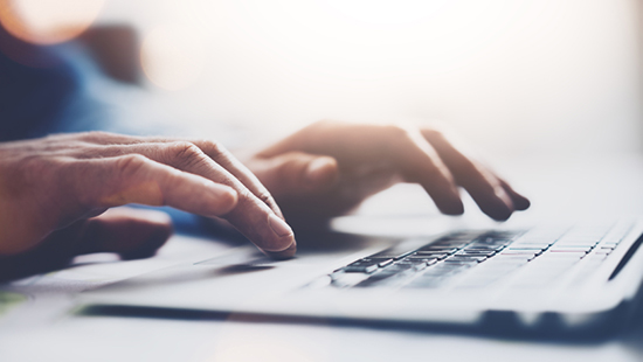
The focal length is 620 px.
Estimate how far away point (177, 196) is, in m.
0.400
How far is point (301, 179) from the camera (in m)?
0.589
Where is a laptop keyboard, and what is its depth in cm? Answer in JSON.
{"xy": [486, 258], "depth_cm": 39.5}
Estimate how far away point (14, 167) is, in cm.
46.6
